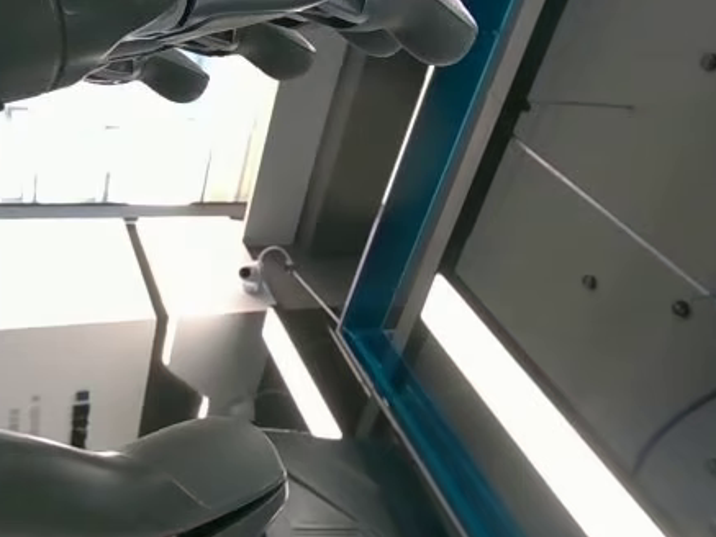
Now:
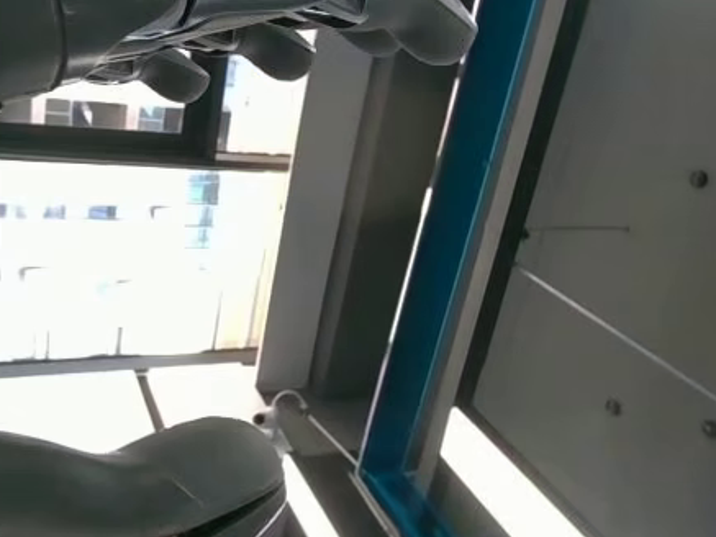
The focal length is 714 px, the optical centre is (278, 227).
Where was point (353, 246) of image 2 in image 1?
[349, 108]
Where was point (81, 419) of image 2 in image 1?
[69, 272]
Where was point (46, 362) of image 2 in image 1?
[35, 206]
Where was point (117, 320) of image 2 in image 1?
[106, 168]
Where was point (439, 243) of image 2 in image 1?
[438, 118]
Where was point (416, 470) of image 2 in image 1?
[395, 329]
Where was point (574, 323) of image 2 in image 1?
[563, 199]
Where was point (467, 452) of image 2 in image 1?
[446, 316]
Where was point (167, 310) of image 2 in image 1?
[158, 161]
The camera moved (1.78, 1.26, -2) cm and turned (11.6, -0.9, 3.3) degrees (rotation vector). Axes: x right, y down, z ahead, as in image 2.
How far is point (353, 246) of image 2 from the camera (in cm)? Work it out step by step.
In image 1: (349, 108)
Lens distortion: small
Corrected for the turn = (349, 108) rotated by (-11.6, 0.9, -3.3) degrees = (357, 249)
Parallax in x = 357 - 353 = 4 px, too small to triangulate
Depth ~ 317.9 cm
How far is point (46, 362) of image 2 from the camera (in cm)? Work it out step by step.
In image 1: (35, 206)
Lens distortion: small
Corrected for the turn = (35, 206) rotated by (-11.6, 0.9, -3.3) degrees = (47, 365)
Parallax in y = 365 - 362 = 3 px, too small to triangulate
Depth ~ 390.7 cm
